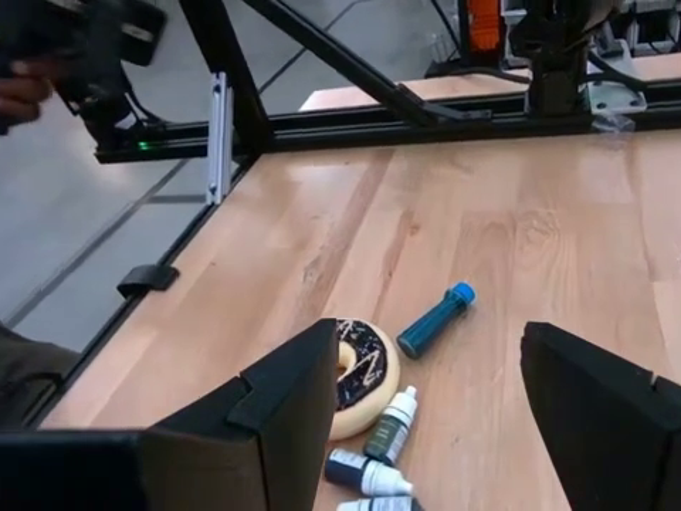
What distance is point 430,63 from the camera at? 261.2 cm.
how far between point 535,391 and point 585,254 27.8 cm.
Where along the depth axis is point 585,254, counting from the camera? 32.9 cm.
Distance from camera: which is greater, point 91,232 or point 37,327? Point 91,232.
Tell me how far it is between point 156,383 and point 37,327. 181.8 cm.
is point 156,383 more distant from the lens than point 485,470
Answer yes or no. Yes.
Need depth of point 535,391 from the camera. 9.3 cm.
